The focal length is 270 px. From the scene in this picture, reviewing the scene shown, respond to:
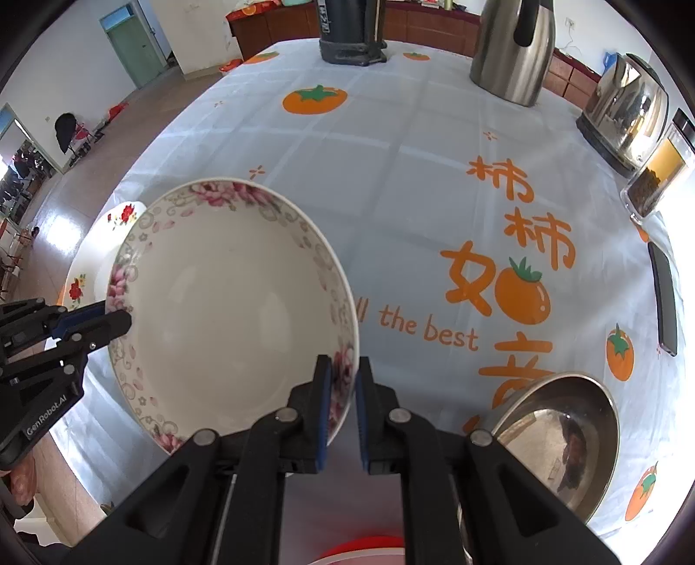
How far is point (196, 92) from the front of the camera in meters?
2.103

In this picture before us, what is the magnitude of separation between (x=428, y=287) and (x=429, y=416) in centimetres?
9.2

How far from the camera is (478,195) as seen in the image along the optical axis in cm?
21.3

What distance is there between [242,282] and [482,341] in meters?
0.166

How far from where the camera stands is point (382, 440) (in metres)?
0.070

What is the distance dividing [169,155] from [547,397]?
490 mm

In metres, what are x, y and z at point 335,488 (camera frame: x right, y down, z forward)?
(-0.003, 0.129, 0.147)

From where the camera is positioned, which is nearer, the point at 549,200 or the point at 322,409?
the point at 322,409

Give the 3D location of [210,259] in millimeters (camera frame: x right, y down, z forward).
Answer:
(-79, -23, 148)

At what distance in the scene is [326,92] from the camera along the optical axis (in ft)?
0.978

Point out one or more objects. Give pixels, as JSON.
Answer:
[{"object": "red plastic bowl", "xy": [365, 550]}, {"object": "steel bowl", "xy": [560, 434]}]

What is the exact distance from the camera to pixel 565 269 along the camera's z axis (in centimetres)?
18.0

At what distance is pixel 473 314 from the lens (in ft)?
0.583

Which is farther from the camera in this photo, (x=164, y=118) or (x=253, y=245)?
(x=164, y=118)

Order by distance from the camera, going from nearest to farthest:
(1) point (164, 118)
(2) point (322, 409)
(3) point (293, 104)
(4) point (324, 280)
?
1. (2) point (322, 409)
2. (4) point (324, 280)
3. (3) point (293, 104)
4. (1) point (164, 118)

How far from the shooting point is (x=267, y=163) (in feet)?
0.821

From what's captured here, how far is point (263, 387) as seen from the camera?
0.471 feet

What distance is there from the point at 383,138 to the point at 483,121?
0.153 meters
